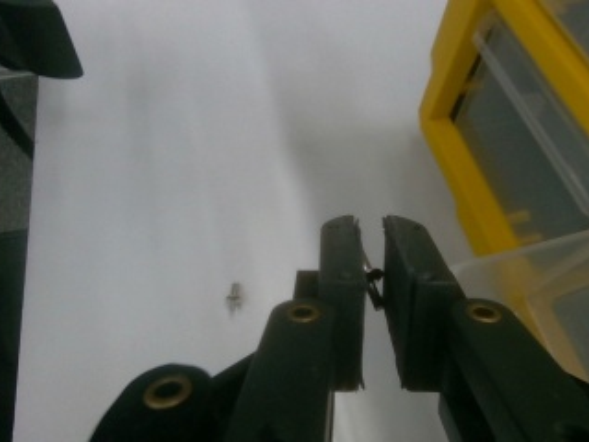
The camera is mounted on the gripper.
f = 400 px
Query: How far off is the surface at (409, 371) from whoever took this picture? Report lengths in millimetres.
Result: 77 mm
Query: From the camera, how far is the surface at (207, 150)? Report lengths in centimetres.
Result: 27.8 cm
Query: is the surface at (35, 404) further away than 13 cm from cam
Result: Yes
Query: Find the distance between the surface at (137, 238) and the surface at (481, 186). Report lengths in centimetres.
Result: 21.0 cm
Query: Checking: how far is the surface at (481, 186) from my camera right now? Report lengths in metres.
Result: 0.234 m
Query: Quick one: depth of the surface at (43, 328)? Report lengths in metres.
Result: 0.226 m
